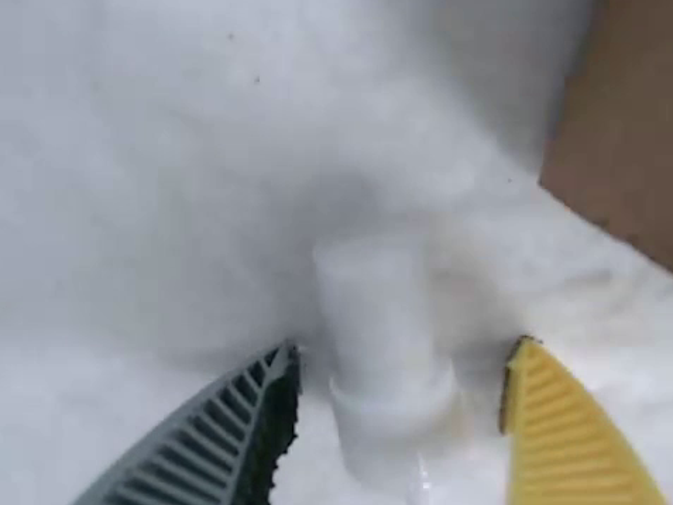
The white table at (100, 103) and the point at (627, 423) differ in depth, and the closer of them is the white table at (100, 103).
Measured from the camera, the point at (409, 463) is 11.5 cm away.
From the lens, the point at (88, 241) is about 11.4 cm away.
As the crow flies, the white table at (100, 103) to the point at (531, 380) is 8.6 cm.
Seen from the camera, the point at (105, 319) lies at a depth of 11.8 cm.
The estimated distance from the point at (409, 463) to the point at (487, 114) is 6.5 cm.
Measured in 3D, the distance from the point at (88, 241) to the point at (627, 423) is 11.4 cm.
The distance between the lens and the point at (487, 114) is 11.5 cm.
